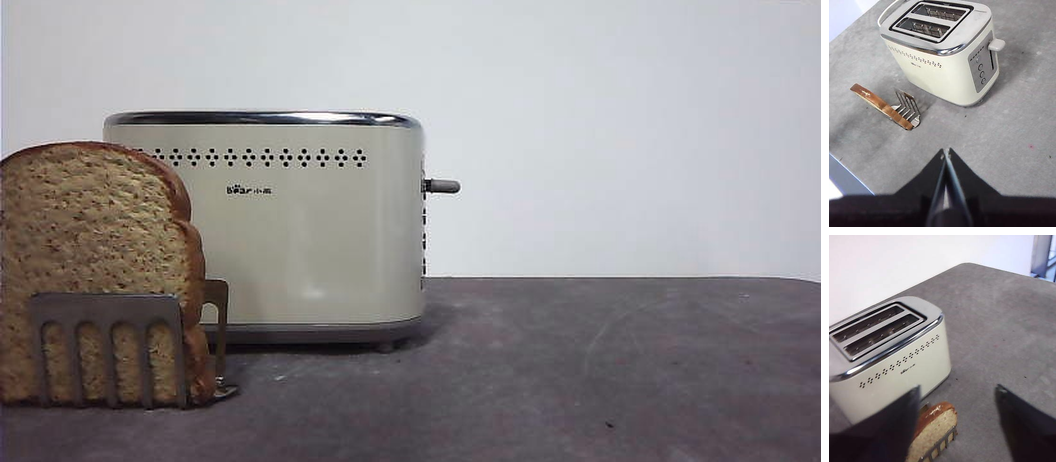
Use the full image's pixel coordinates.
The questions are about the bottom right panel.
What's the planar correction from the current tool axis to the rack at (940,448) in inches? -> 1.3 to the left, 9.3 down
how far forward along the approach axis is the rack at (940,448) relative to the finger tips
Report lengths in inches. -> 7.5
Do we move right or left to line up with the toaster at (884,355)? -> left
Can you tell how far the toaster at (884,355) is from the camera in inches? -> 13.9
